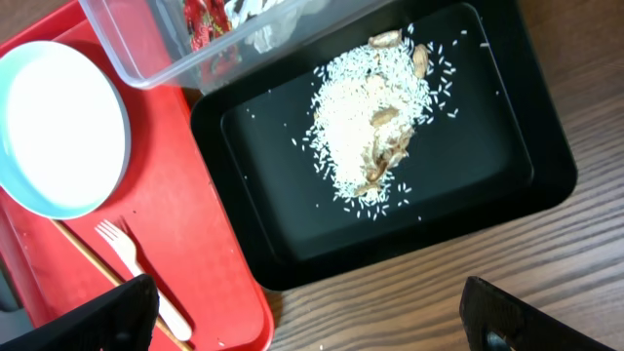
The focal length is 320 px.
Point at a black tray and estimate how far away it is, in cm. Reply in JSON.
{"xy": [488, 170], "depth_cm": 27.1}
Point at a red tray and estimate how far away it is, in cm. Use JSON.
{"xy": [166, 201], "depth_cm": 33.5}
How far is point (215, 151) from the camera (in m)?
0.295
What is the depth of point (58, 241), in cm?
37.0
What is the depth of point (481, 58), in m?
0.260
